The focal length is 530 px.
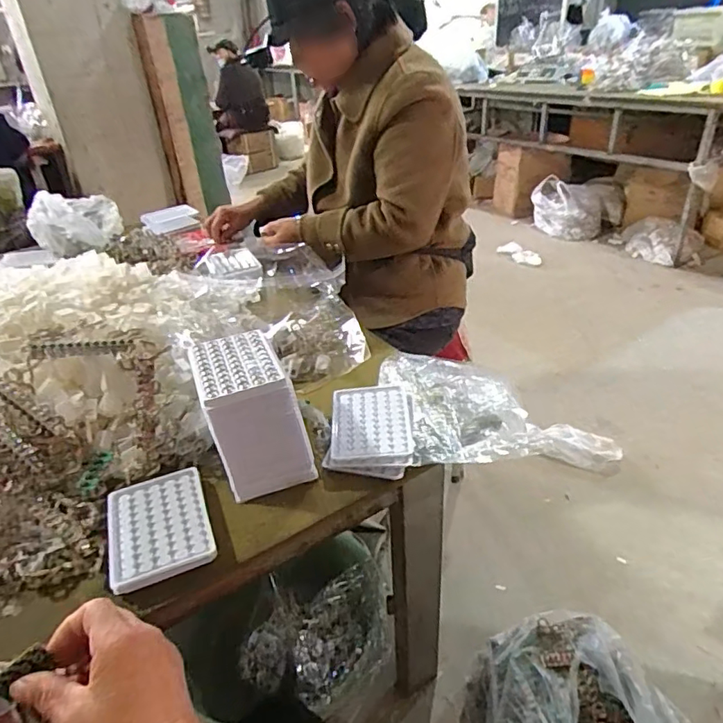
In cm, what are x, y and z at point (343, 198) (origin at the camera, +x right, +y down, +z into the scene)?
(-3.7, -33.3, 108.5)

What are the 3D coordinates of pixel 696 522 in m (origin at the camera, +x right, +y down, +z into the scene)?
(0.878, 0.423, 1.396)

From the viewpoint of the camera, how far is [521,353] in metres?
2.133

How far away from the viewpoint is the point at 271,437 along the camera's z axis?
565mm

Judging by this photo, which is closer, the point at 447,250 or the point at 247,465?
the point at 247,465

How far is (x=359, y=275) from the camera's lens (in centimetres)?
114.7

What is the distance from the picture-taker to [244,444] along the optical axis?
0.562m

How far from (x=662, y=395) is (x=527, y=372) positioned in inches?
17.72

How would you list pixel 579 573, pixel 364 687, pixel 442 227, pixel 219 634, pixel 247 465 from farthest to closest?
pixel 219 634 > pixel 579 573 > pixel 442 227 > pixel 364 687 > pixel 247 465

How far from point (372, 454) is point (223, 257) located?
26.89 inches

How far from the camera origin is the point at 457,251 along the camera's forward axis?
4.008 ft

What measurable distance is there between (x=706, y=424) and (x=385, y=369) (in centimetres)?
140.7

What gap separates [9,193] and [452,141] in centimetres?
179.8

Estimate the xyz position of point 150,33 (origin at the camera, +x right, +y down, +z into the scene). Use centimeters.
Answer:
(-92.4, -143.4, 232.9)

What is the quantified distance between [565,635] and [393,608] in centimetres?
35.0

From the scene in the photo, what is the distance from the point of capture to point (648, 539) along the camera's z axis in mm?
1368

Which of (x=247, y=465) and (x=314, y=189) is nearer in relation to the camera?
(x=247, y=465)

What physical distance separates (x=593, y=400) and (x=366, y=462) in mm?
1514

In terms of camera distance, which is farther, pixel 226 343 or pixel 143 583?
pixel 226 343

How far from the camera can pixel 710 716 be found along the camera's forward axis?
1.034m

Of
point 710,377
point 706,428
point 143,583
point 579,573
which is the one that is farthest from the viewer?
point 710,377

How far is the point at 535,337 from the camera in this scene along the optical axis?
88.90 inches

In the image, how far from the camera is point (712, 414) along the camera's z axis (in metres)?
1.712
